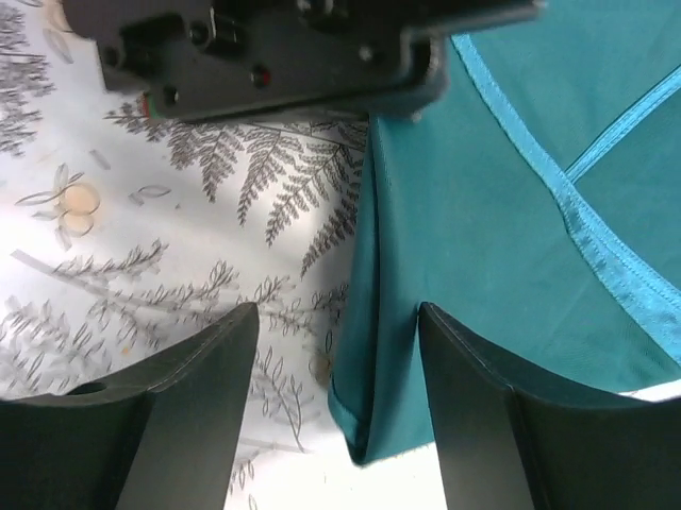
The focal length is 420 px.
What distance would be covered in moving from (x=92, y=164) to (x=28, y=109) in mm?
22

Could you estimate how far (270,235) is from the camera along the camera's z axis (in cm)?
15.5

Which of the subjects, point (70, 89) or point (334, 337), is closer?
point (70, 89)

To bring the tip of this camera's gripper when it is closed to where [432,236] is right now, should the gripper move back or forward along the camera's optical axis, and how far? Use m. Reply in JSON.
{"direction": "forward", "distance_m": 0.023}

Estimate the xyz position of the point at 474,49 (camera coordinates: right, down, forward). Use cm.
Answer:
(5.2, -8.2, 16.2)

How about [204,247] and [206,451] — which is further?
[204,247]

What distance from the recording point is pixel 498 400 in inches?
3.01

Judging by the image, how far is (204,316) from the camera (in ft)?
0.500

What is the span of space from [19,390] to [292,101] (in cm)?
13.7

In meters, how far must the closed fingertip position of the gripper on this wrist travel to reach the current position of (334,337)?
0.027

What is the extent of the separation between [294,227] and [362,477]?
12.2 cm

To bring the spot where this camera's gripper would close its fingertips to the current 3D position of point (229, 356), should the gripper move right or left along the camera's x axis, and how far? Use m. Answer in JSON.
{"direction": "left", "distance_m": 0.030}

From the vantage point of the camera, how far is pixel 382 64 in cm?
6.3

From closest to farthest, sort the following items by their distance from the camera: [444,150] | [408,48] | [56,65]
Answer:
1. [408,48]
2. [56,65]
3. [444,150]

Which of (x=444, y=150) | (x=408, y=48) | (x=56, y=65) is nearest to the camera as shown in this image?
(x=408, y=48)

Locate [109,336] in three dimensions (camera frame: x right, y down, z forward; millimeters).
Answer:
(-80, 26, 143)

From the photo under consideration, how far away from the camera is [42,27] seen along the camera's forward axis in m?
0.119

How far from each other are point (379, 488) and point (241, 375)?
4.42 inches

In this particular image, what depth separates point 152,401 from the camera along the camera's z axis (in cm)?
7.0

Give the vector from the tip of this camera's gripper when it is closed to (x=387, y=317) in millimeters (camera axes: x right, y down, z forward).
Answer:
(19, 2, 7)

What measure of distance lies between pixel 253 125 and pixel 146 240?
54mm

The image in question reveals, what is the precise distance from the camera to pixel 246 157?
0.146 meters

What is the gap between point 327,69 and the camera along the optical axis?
0.066 m

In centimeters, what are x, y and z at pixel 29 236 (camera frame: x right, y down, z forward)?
(-9.7, -0.7, 12.9)

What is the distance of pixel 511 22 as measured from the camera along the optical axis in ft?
0.201

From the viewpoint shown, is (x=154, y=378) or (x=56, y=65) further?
(x=56, y=65)

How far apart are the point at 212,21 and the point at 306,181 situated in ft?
0.296
